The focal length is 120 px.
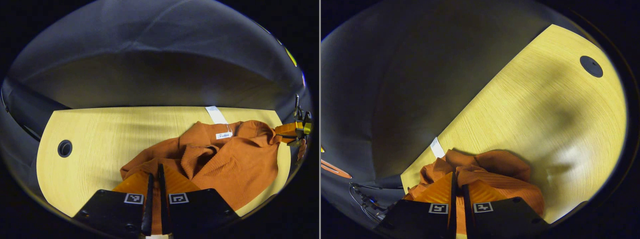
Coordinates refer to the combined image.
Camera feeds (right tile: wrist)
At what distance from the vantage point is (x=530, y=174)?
0.170m

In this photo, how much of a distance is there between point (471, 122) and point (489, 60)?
0.566 ft

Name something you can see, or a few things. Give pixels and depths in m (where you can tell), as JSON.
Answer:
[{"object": "table", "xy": [548, 116], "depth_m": 0.180}, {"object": "dark round cap", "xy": [591, 66]}, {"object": "sweater", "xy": [499, 175]}]

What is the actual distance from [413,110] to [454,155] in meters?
0.148

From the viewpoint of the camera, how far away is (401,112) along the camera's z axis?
16.8 centimetres

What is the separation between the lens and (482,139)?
25.2cm

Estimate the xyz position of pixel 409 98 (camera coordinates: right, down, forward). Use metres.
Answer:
(-0.115, -0.042, 0.157)

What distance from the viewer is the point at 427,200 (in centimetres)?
6.1

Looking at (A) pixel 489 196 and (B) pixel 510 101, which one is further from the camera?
(B) pixel 510 101

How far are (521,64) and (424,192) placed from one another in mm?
318

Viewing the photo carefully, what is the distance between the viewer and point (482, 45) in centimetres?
16.0

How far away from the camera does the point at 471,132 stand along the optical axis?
0.277 meters

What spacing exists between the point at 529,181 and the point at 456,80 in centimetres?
25.0

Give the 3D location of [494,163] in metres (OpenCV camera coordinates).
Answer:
(0.031, 0.092, 0.196)

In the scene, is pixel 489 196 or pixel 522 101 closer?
pixel 489 196

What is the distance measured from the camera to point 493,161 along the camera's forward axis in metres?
0.199

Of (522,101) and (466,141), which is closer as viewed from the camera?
(522,101)

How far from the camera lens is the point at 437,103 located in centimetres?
22.0
